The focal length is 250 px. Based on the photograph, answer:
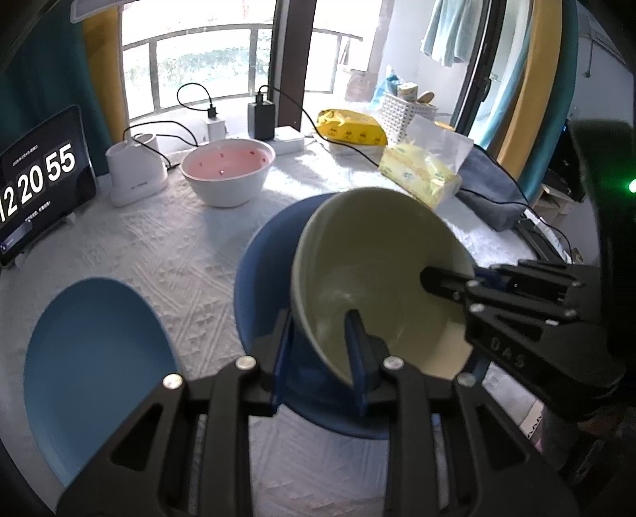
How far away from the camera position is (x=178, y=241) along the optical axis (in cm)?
24.2

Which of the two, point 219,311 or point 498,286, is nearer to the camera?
point 498,286

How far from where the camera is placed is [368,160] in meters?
0.415

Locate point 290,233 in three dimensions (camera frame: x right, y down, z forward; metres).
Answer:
(-0.017, -0.016, 0.164)

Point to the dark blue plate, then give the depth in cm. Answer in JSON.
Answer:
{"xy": [258, 271], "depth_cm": 13.9}

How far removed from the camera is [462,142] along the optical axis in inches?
12.38

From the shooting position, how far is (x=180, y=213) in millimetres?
272

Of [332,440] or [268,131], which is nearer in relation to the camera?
[332,440]

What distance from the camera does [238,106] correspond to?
1.509 meters

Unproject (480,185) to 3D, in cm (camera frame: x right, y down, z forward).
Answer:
(31.6, -13.8, 37.7)

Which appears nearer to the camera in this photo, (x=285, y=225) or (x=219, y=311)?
(x=285, y=225)

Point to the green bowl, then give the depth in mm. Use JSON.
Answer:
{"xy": [378, 278], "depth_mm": 165}

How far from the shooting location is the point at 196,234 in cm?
25.3

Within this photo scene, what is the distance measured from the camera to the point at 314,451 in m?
0.132

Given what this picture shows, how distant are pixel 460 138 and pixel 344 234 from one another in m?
0.329

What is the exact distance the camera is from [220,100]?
1527mm

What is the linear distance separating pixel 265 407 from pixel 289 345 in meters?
0.034

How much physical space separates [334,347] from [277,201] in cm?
21.9

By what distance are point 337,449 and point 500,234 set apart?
39.1 centimetres
